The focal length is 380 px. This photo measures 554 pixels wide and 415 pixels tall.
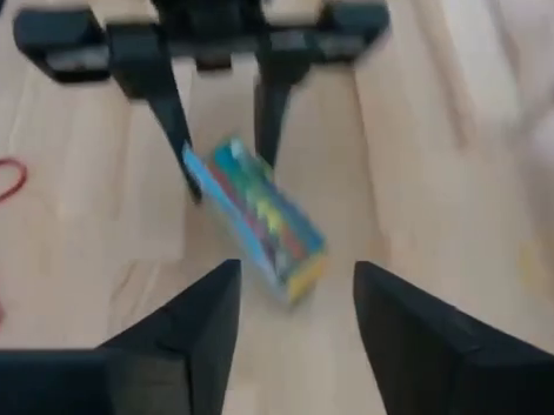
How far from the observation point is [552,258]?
0.875ft

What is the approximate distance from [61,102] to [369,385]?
31.1 cm

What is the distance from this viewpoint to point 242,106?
1.014 ft

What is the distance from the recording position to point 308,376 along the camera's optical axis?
23.2 cm

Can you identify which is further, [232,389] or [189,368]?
[232,389]

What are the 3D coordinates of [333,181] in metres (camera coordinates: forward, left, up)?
(0.285, -0.042, 0.019)

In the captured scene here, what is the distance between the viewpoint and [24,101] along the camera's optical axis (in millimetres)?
305

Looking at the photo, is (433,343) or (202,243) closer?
(433,343)

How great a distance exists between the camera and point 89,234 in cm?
26.3

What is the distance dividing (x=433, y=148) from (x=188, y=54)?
0.649 ft

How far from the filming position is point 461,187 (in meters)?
0.286

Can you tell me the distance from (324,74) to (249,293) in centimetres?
19.3

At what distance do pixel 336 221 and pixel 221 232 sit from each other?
0.082m

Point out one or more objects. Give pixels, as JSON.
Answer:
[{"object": "box", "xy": [254, 219]}]

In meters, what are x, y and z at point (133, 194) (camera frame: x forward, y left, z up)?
(0.276, 0.105, 0.009)

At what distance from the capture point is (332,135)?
30.1cm

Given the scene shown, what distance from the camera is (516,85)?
32.6 centimetres

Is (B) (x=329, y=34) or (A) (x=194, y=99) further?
(A) (x=194, y=99)
